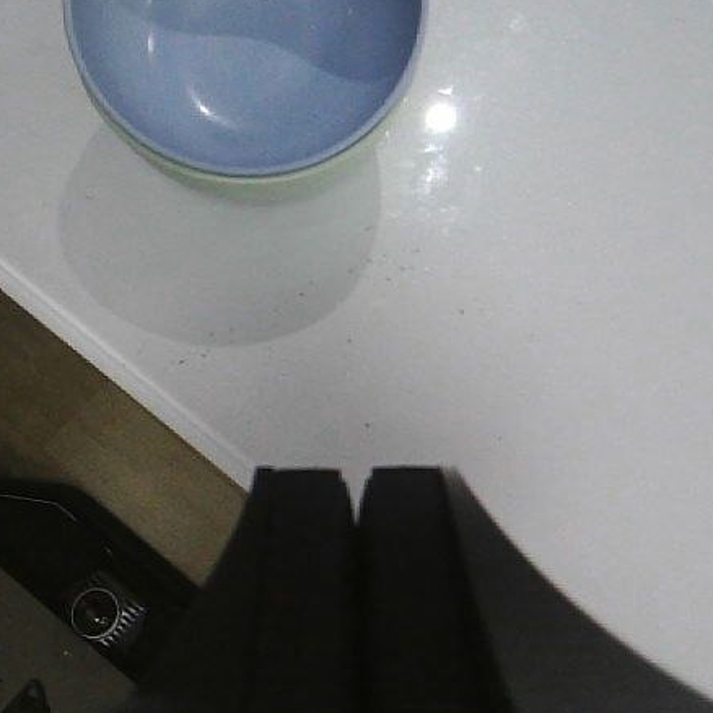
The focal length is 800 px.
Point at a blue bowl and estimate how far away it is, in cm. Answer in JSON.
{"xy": [240, 57], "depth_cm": 35.8}
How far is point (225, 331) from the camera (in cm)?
33.8
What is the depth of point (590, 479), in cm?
32.5
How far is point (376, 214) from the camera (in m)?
0.358
